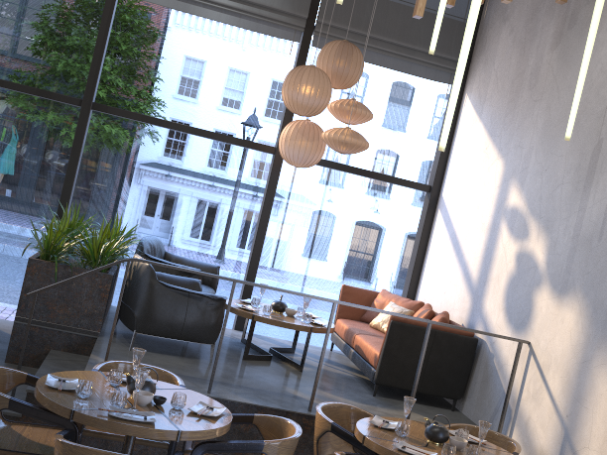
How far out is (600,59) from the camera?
6.70 meters

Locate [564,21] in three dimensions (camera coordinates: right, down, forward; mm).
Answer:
(2271, -1793, 7534)

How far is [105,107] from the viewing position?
9310 millimetres

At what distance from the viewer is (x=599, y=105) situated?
6.55 m

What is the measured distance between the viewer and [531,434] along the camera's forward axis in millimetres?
6455

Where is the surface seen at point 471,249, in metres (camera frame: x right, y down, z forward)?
(1.64, 0.21, 8.51)

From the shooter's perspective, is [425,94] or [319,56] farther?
[425,94]

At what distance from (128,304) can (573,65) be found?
4205mm

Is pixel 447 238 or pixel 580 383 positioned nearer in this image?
pixel 580 383

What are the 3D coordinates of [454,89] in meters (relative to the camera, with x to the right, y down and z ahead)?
(0.84, -0.77, 4.85)

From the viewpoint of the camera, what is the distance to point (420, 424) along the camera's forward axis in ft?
19.6

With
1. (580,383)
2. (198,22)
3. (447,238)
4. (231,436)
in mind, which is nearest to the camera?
(580,383)

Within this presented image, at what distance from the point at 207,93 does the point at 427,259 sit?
17664 millimetres

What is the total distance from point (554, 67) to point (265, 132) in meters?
19.5

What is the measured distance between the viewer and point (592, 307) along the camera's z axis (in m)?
5.98

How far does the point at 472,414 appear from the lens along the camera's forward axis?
24.9 feet

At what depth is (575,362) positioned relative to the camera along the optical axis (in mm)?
6045

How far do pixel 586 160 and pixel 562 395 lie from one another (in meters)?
1.78

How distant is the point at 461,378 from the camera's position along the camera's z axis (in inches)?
304

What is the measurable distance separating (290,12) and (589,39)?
14.3ft

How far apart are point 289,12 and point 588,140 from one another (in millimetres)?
4021

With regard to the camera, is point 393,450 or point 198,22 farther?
point 198,22

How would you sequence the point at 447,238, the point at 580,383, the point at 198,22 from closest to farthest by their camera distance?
the point at 580,383
the point at 447,238
the point at 198,22
